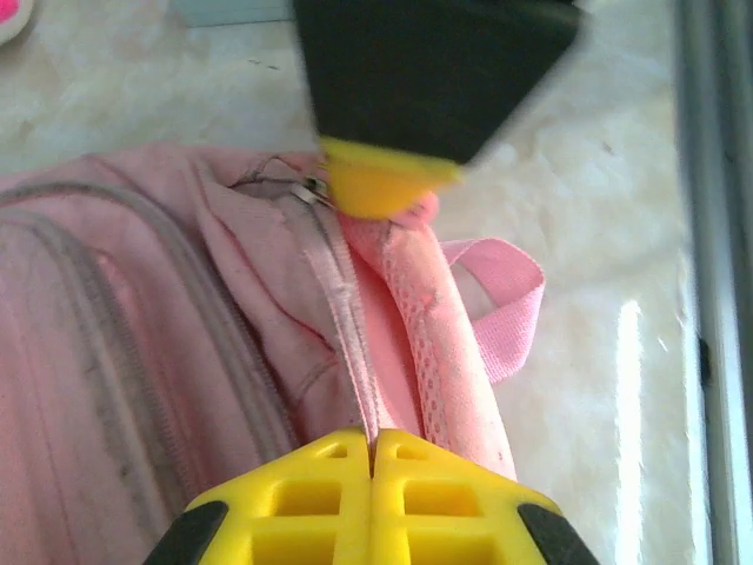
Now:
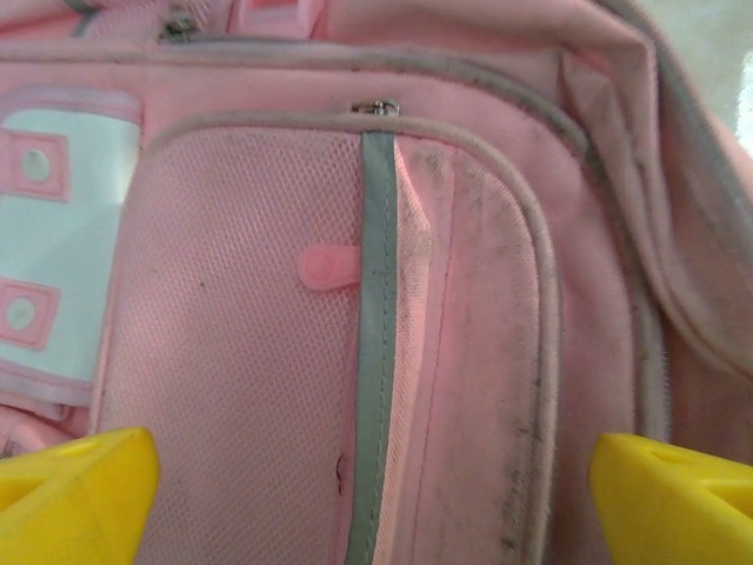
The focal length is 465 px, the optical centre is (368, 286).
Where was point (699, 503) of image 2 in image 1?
on the gripper
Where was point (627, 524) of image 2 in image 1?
on the gripper
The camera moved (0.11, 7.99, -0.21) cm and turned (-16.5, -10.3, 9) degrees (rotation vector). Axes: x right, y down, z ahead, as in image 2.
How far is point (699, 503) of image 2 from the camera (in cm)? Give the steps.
Same point in image 1: it moves with the camera, so can't triangulate
Estimated depth ≈ 6.5 cm
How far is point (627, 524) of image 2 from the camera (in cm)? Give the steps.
Same point in image 1: it moves with the camera, so can't triangulate
Estimated depth ≈ 8.2 cm
